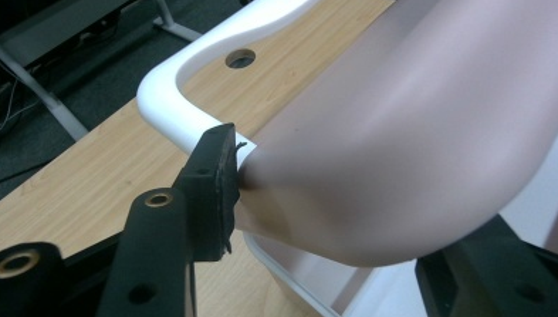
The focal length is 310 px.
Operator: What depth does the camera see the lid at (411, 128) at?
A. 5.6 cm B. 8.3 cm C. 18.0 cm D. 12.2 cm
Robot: A. 5.6 cm
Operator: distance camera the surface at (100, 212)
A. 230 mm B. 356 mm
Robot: B. 356 mm
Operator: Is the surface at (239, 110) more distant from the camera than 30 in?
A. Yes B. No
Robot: B. No
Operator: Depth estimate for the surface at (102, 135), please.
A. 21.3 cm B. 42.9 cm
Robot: B. 42.9 cm
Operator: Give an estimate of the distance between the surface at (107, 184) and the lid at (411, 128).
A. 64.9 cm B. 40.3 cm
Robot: B. 40.3 cm
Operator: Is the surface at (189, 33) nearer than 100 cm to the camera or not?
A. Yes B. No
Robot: B. No
